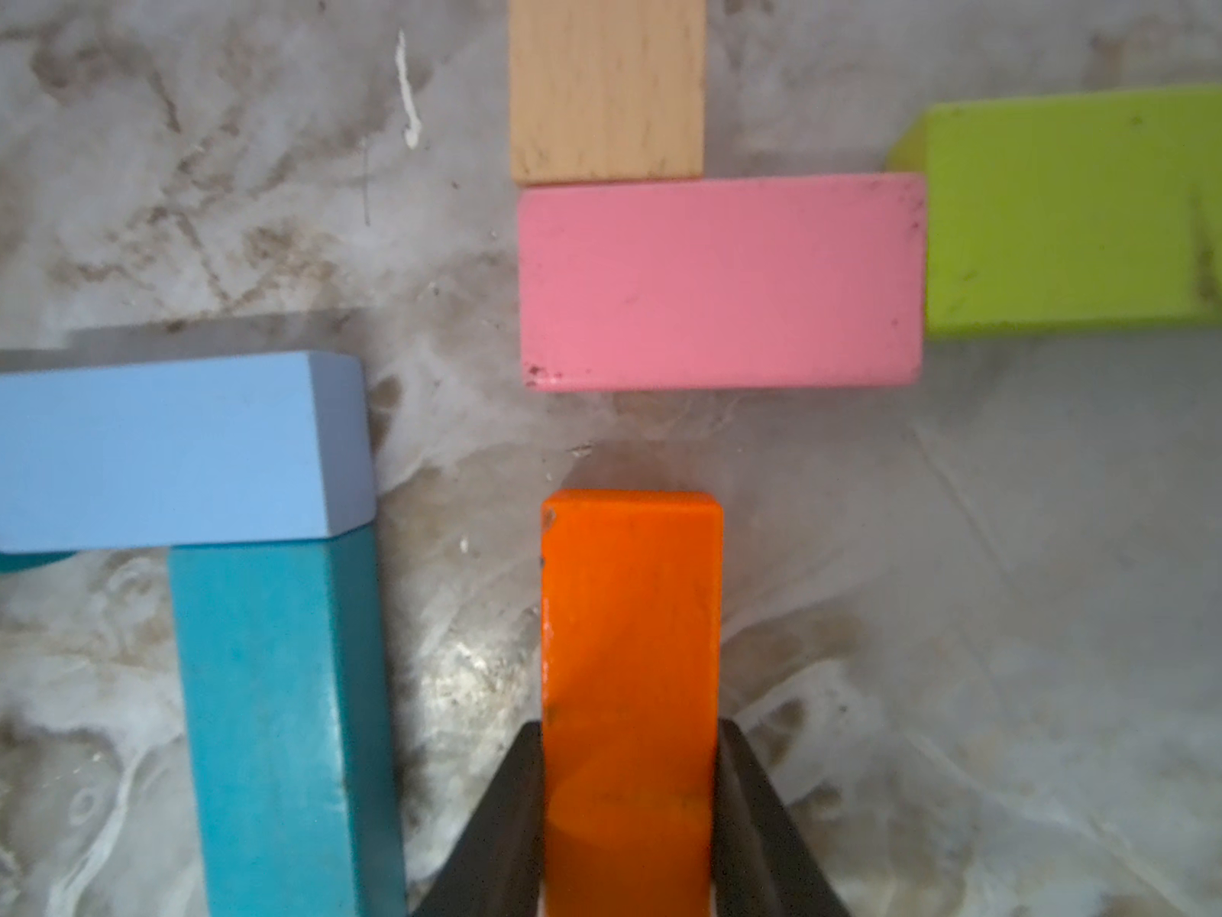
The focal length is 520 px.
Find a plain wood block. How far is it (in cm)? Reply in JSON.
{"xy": [605, 87], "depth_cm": 7.6}
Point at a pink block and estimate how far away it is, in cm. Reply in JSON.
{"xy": [721, 281], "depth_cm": 7.7}
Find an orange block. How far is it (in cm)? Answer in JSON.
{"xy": [631, 635], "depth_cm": 8.1}
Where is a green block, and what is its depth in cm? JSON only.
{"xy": [1145, 207], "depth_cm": 7.3}
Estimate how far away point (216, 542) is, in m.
0.09
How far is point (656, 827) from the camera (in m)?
0.08
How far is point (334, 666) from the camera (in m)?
0.09
